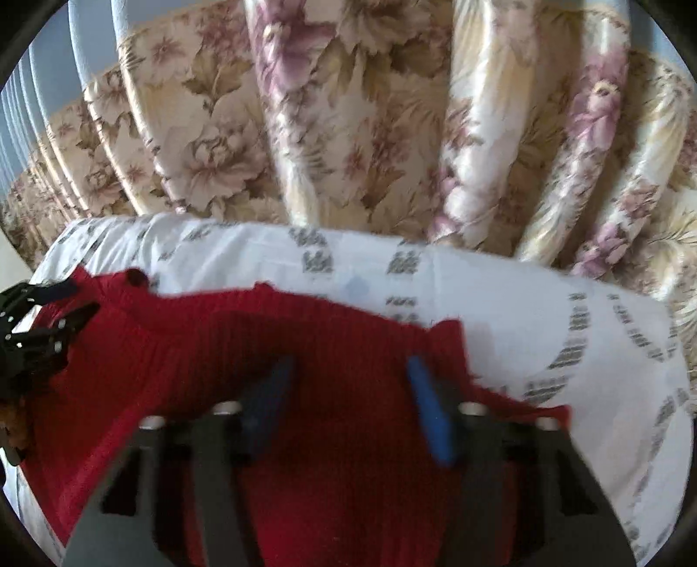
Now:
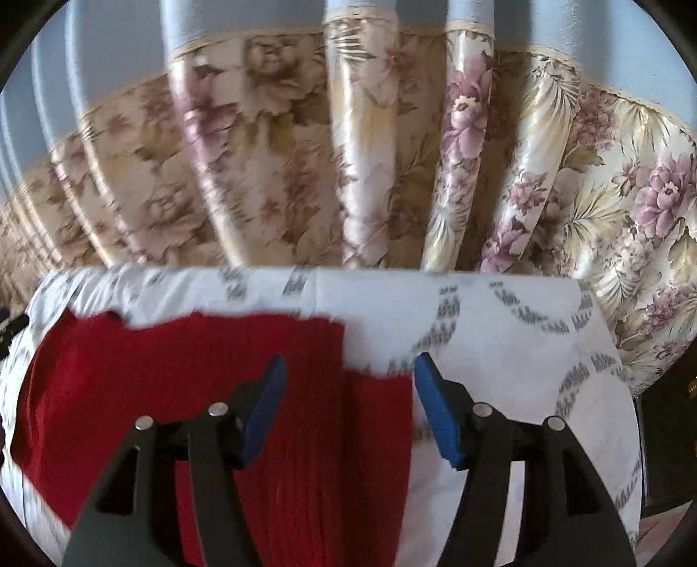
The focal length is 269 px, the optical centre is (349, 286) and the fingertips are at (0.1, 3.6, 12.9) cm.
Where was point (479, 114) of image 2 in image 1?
[617, 105]
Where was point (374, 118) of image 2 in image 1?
[515, 75]
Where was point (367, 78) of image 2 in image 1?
[515, 27]
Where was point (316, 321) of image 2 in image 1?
[450, 322]
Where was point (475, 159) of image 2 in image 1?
[604, 152]
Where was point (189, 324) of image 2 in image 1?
[251, 300]
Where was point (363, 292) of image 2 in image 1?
[492, 284]
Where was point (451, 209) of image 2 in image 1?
[570, 201]
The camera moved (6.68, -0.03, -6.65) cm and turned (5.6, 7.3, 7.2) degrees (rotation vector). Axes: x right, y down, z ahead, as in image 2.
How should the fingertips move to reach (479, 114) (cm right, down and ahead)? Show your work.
Same point in image 1: (617, 105)
Lens distortion: too large to triangulate
Estimated depth: about 20.5 cm
Right of the camera: about 13.1 cm
Down from the camera: about -17.3 cm
Offset = (right, down, depth) - fingertips = (13.1, -17.3, 20.5) - (0.1, 3.6, 12.9) = (13.0, -20.9, 7.6) cm
Between the fingers? no
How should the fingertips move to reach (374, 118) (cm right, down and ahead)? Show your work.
Same point in image 1: (515, 75)
Lens distortion: too large to triangulate
Estimated depth: about 22.7 cm
Right of the camera: about 2.5 cm
Down from the camera: about -16.6 cm
Offset = (right, down, depth) - fingertips = (2.5, -16.6, 22.7) - (0.1, 3.6, 12.9) = (2.4, -20.2, 9.8) cm
Between the fingers? no
